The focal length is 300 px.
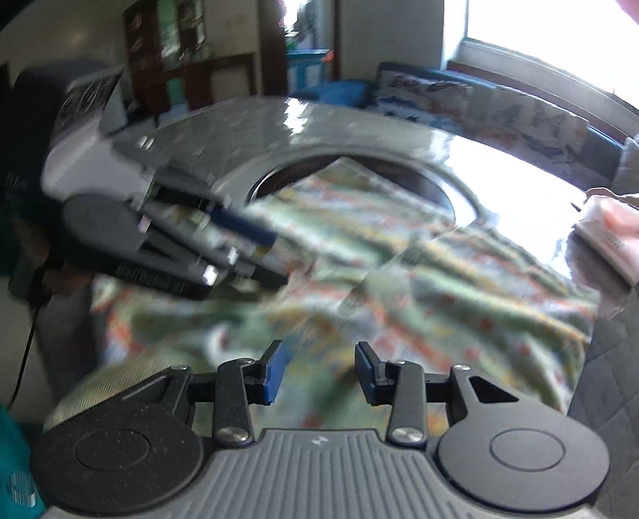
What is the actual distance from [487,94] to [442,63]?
0.414 metres

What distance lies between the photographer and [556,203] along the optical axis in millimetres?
326

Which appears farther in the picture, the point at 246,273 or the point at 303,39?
the point at 303,39

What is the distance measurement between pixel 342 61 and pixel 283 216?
2156 mm

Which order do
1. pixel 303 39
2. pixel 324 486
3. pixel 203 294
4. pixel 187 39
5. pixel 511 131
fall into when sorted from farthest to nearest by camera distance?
pixel 303 39, pixel 187 39, pixel 511 131, pixel 203 294, pixel 324 486

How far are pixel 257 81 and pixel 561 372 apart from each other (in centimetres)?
295.6

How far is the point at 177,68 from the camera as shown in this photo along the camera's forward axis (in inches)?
84.08

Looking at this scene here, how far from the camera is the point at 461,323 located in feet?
0.600

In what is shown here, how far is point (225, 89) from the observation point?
2.517 m

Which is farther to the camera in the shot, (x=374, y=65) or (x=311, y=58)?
(x=311, y=58)

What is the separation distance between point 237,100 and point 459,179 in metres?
0.669

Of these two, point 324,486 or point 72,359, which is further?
point 72,359

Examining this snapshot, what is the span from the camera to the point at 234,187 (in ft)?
1.088

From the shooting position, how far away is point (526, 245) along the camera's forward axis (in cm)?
25.3

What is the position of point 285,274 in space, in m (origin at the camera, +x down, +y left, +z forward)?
(-0.001, 0.021, 0.188)

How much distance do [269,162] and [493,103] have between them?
5.221ft

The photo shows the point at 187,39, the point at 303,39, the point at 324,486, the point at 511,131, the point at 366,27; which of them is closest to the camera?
the point at 324,486

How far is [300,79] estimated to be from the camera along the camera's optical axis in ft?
9.301

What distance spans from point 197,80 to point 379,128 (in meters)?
2.851

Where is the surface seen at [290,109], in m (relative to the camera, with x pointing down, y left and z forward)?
(-0.378, 0.064, 0.596)

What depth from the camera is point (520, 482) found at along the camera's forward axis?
0.109 feet

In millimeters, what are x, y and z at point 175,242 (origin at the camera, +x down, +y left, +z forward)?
(-17, 74, 139)

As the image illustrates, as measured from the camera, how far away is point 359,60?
1702 mm
